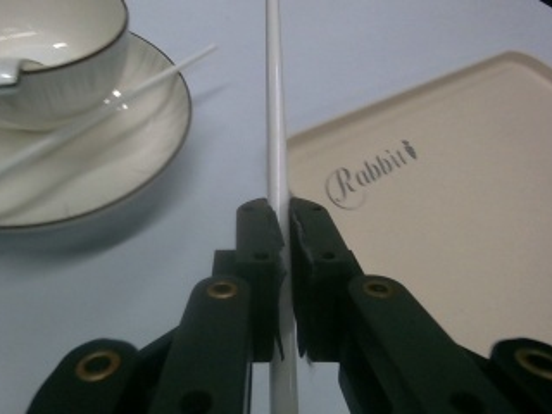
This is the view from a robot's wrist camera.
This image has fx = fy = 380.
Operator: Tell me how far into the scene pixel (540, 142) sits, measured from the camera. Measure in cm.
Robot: 36.5 cm
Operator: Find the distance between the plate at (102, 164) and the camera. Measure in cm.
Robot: 22.4 cm
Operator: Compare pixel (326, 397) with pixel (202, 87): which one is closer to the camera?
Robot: pixel (326, 397)
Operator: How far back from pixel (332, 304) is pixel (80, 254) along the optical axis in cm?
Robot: 11.7 cm
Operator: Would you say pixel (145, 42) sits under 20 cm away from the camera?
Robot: no
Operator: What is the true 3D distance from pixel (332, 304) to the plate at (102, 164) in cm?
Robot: 19.3 cm
